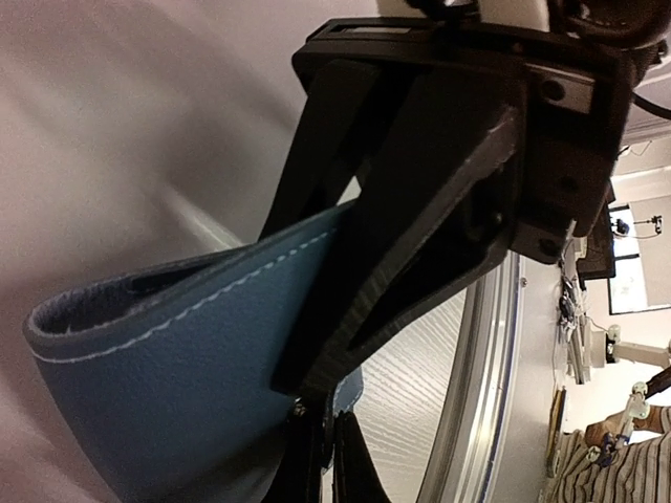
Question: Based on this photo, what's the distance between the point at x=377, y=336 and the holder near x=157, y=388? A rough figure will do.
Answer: 2 inches

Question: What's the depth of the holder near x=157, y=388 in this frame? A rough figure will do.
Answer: 2 inches

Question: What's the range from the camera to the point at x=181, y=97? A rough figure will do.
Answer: 4 inches

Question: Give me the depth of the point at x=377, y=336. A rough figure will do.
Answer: 3 inches

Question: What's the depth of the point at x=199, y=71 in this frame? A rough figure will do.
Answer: 5 inches

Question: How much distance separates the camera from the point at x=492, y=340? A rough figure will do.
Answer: 11 inches

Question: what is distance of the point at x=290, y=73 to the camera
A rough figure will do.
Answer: 6 inches

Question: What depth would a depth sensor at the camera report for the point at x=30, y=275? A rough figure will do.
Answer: 3 inches

